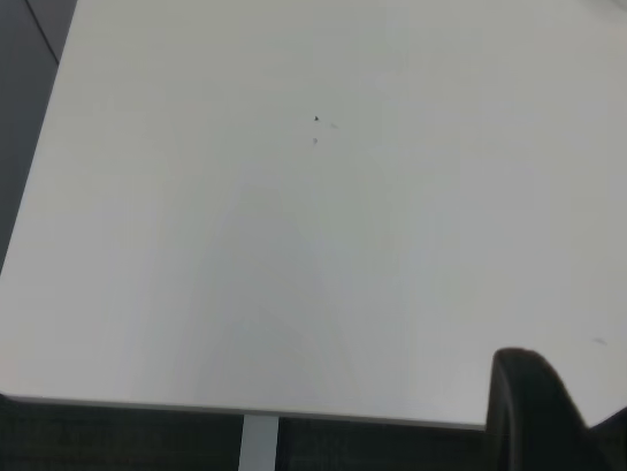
Estimate the camera's range to the point at (471,332). I need it in mm.
=> 485 millimetres
Depth reading at the point at (310,86), in mm?
=> 579 millimetres
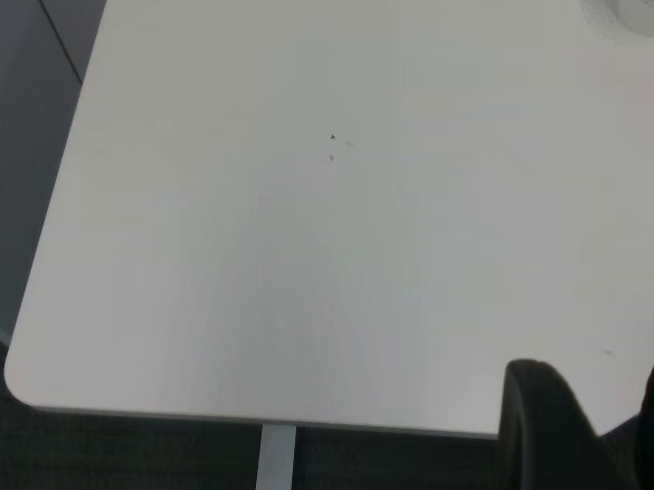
Estimate the camera's range to the point at (226,270). I need it in mm.
=> 515 millimetres
Depth reading at the point at (391,6), in mm?
=> 627 millimetres
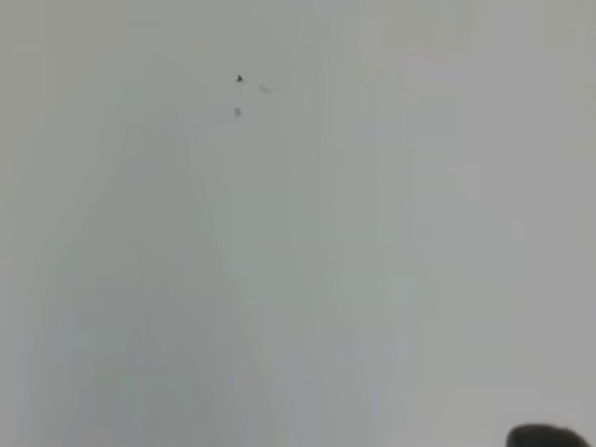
Estimate the camera's range to the point at (508,54). I need it in mm.
=> 578 millimetres
Depth reading at the point at (16,416), in mm?
=> 478 millimetres
